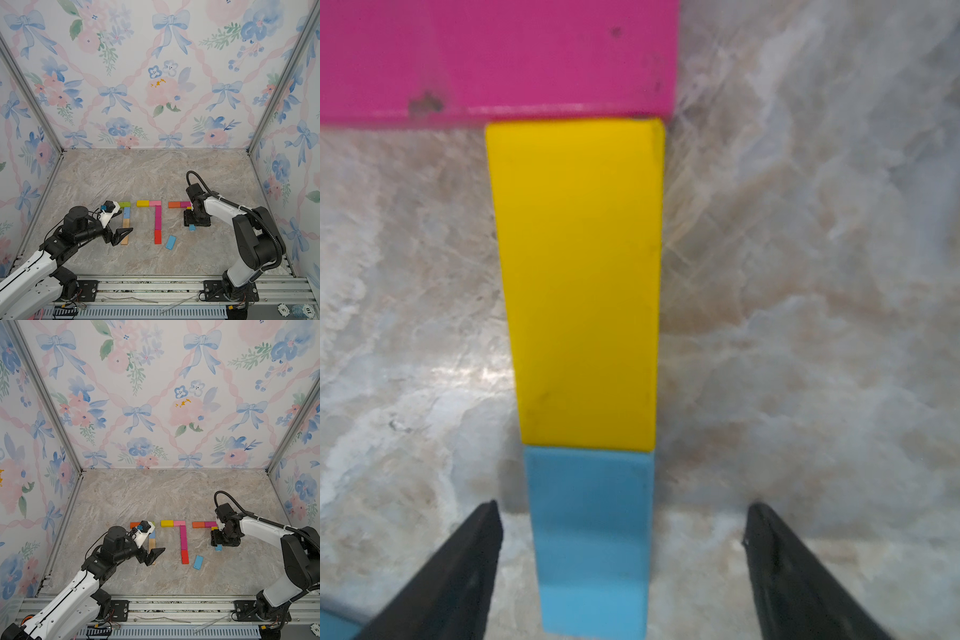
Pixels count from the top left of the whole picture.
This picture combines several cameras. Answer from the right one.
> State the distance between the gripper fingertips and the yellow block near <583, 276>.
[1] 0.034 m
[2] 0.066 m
[2] 0.066 m
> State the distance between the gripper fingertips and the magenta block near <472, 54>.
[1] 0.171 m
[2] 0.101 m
[2] 0.101 m
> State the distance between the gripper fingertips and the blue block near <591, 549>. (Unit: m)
0.013 m
